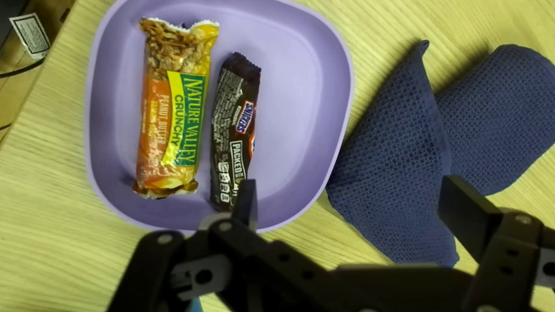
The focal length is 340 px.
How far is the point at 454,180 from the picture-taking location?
149 millimetres

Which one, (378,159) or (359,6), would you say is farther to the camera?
(378,159)

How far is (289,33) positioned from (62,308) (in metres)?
0.305

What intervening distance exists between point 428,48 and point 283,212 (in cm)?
19.3

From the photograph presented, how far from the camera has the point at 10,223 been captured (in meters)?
0.261

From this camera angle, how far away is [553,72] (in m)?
0.288

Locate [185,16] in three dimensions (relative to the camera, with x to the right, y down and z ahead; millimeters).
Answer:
(-63, -95, 235)

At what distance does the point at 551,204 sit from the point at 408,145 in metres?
0.306

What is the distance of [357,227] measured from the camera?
0.327 metres

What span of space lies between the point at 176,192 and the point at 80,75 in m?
0.104

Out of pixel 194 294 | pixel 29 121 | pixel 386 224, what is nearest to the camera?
pixel 194 294

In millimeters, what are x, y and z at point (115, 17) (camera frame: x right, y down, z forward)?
(-96, -82, 204)

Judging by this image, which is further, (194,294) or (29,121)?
(29,121)

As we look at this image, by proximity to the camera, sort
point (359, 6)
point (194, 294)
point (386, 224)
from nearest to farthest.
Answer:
1. point (194, 294)
2. point (359, 6)
3. point (386, 224)

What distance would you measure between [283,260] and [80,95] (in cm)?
21.2

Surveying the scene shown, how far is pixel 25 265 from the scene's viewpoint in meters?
0.278

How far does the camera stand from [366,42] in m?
0.281

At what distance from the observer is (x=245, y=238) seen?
0.108m

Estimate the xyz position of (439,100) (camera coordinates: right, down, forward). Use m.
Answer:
(0.143, -0.049, 0.300)

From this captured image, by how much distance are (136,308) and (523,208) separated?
0.500 metres

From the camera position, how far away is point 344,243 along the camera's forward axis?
1.224 ft

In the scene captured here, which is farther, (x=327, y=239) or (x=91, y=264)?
(x=327, y=239)

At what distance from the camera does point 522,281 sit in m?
0.082
